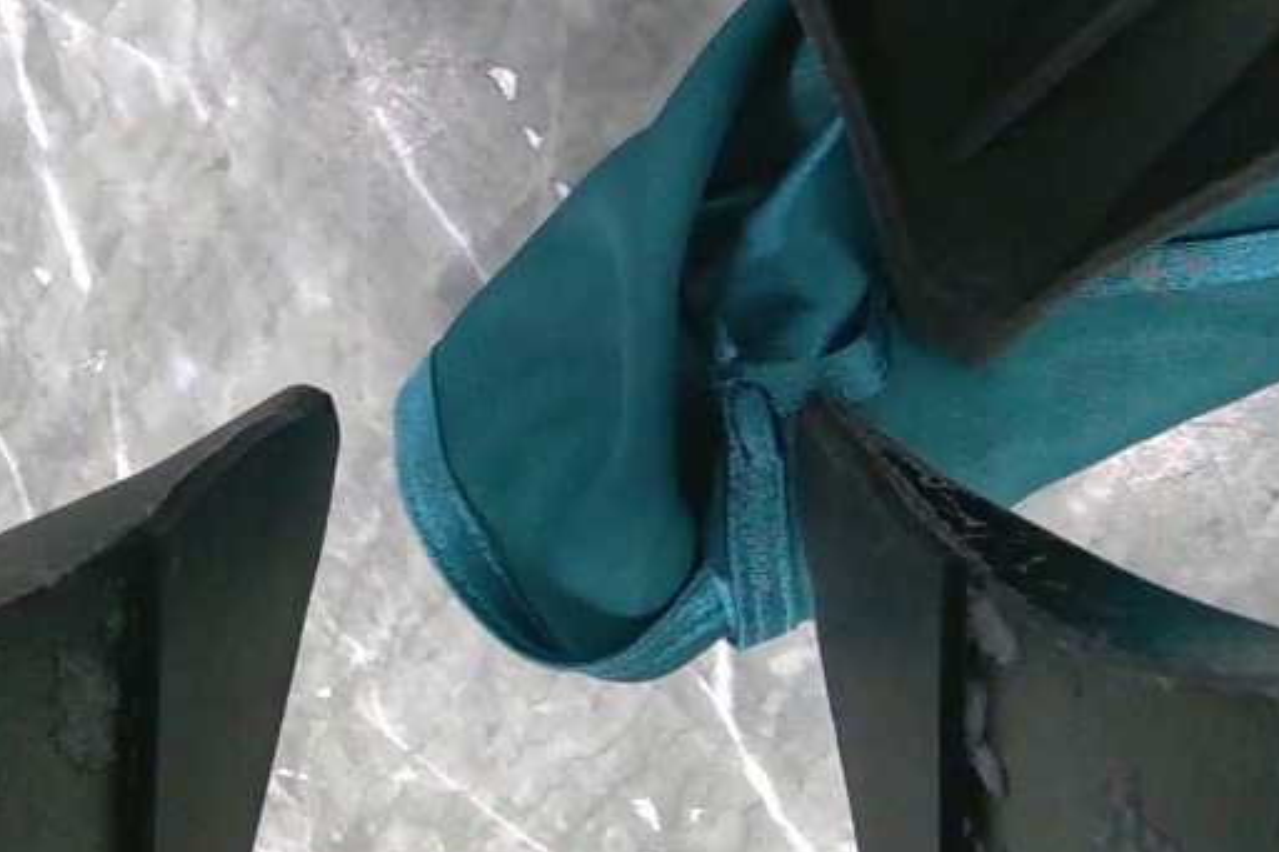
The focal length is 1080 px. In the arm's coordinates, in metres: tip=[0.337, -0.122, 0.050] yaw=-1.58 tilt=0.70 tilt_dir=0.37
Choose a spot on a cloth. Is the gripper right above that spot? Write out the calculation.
Cloth: pixel (610, 388)
Going straight down, the gripper lands at: (578, 392)
Error right in the image ≈ 0.005 m
Error up in the image ≈ 0.001 m
Image right, in the arm's axes = (cos(yaw), sin(yaw)) = (cos(-1.58), sin(-1.58)) = (-0.009, -1.000)
Image up, in the arm's axes = (-sin(yaw), cos(yaw)) = (1.000, -0.009)
Move = error right × image right + error up × image up = 0.005 × (-0.009, -1.000) + 0.001 × (1.000, -0.009) = (0.001, -0.005) m
Goal = tip + move = (0.337, -0.122) + (0.001, -0.005) = (0.338, -0.127) m
Distance to move = √(0.001² + (-0.005)²) = 0.005 m
Lined up (within 0.02 m)? 0.005 < 0.02, so yes
